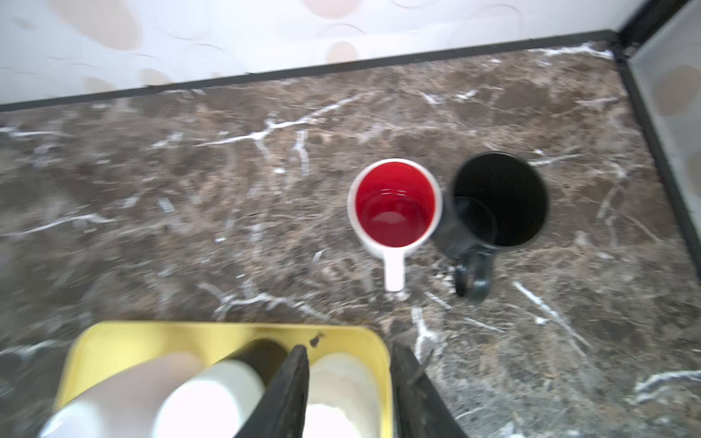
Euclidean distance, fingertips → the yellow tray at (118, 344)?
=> 0.368 metres
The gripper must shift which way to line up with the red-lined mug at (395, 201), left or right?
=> right
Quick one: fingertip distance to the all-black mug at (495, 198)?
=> 0.240 metres
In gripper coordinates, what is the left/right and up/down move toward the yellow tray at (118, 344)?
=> left by 0.286 metres; down by 0.181 metres
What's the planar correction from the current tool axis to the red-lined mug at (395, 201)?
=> right by 0.059 metres; down by 0.033 metres
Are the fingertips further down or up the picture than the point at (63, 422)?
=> up
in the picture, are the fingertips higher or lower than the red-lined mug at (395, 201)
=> lower
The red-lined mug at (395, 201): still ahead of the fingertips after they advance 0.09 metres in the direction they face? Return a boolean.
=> true
